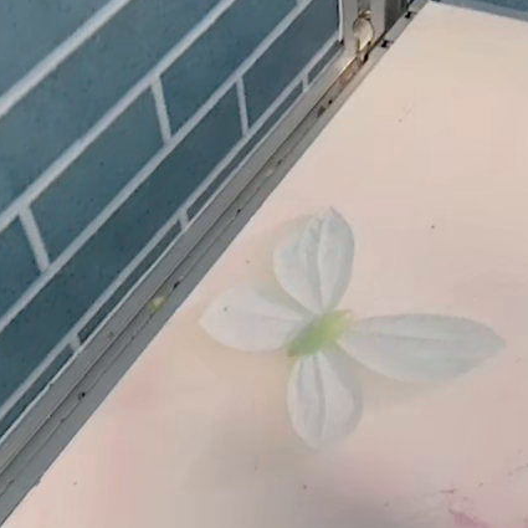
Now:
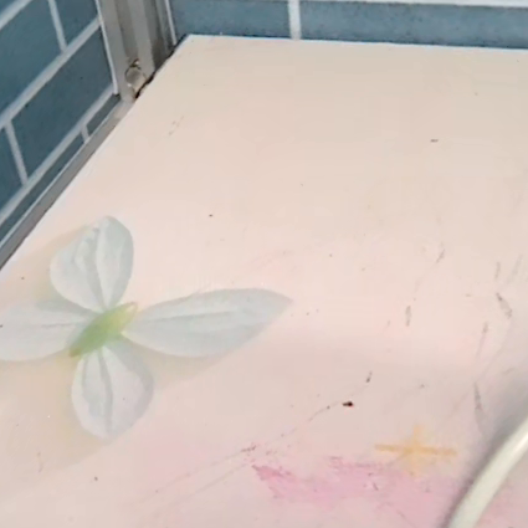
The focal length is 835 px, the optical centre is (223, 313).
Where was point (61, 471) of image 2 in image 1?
[274, 470]
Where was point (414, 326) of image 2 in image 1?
out of view
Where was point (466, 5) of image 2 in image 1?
out of view
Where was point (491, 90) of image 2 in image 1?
out of view
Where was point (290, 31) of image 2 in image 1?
out of view
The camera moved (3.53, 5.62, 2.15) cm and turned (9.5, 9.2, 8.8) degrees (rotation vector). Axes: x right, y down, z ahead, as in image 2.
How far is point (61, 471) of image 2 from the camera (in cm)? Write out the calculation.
Same point in image 1: (274, 470)
Lens distortion: small, but non-square pixels can throw off triangulation
Depth ≈ 27.5 cm
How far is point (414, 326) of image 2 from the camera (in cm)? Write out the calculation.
Same point in image 1: out of view, so can't triangulate
Depth ≈ 29.7 cm
